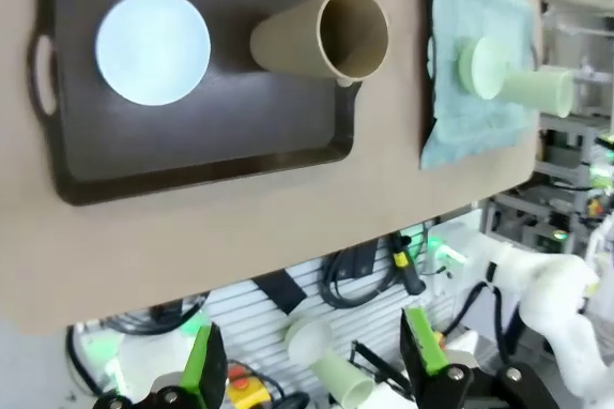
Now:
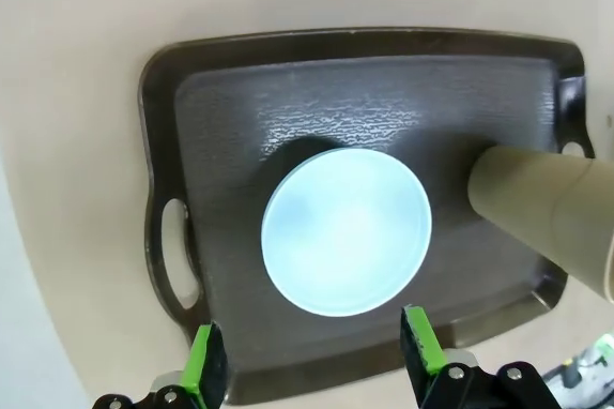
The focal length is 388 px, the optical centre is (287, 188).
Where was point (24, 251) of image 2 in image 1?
out of view
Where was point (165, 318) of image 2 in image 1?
[30, 124]
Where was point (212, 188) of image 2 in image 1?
[70, 29]
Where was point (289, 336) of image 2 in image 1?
[119, 149]
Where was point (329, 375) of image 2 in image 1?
[152, 188]
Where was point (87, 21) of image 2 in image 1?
out of view
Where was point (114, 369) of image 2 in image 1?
out of view
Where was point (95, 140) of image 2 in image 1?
out of view
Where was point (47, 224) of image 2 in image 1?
out of view
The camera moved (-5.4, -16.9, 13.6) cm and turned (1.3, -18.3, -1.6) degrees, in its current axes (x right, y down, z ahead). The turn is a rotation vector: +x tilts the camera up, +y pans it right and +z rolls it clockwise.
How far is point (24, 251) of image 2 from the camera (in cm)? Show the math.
Match in image 1: out of view, so can't triangulate
Depth by eye ≈ 24.1 cm
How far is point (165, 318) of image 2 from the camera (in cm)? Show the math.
Match in image 1: (30, 124)
Lens distortion: too large to triangulate
Depth by eye ≈ 28.5 cm
